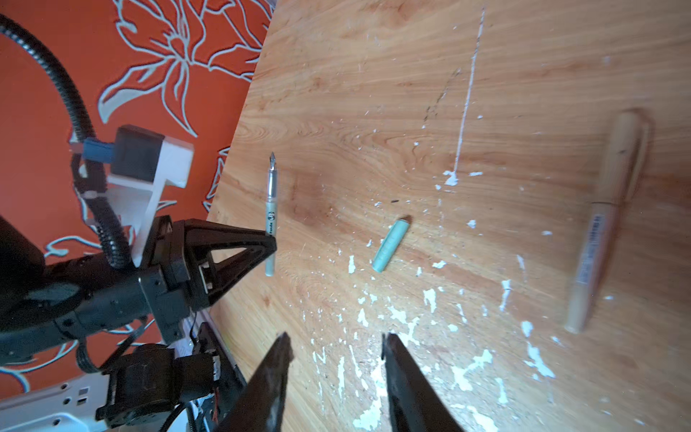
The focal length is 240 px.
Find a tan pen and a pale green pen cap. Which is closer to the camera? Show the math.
Tan pen: at (620, 171), depth ≈ 16.0 cm
Pale green pen cap: at (397, 231), depth ≈ 24.8 cm
Comparison: 16.0 < 24.8
Closer: tan pen
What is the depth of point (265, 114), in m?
0.527
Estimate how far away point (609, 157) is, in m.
0.165
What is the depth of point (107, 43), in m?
0.472
